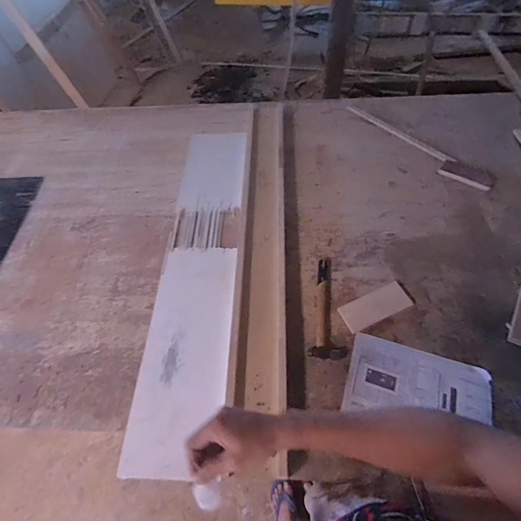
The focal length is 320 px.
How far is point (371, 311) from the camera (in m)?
0.807
